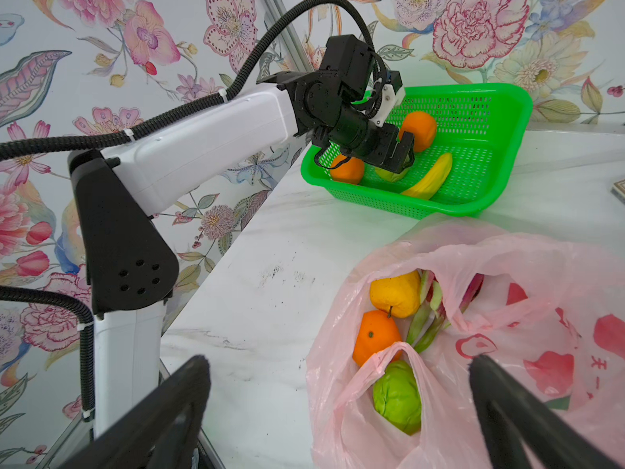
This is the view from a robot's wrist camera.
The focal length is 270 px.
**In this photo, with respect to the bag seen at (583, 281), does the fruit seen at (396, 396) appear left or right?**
left

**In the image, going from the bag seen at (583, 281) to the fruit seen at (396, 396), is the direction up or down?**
down

